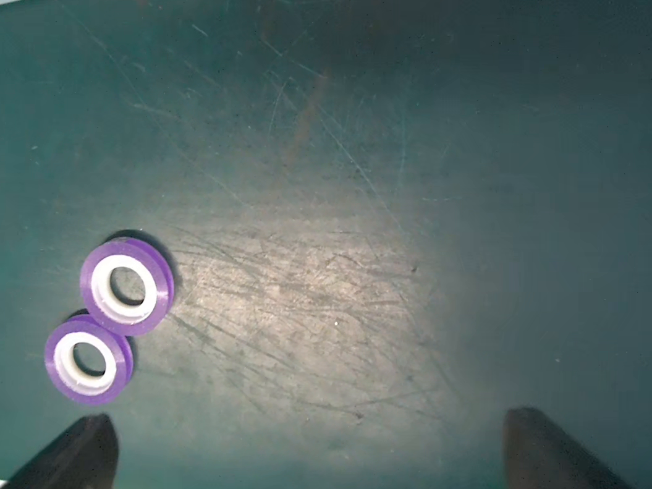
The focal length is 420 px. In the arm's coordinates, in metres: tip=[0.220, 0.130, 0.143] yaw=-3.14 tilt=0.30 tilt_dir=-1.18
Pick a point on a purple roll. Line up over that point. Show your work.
Purple roll: pixel (126, 318)
Where the gripper would land: (331, 264)
Gap right in the picture ~ -0.120 m
Gap up in the picture ~ -0.035 m
Picture right, in the arm's axes = (cos(yaw), sin(yaw)) = (cos(-3.14), sin(-3.14)) = (-1.000, -0.002)
Picture up, in the arm's axes = (-sin(yaw), cos(yaw)) = (0.002, -1.000)
Move = gap right * picture right + gap up * picture up = -0.120 * (-1.000, -0.002) + (-0.035) * (0.002, -1.000) = (0.120, 0.035) m
Goal = tip + move = (0.220, 0.130) + (0.120, 0.035) = (0.340, 0.165) m
Distance to move = sqrt(0.120**2 + 0.035**2) = 0.125 m
Lined up already (within 0.02 m)? 0.125 >= 0.02, so no
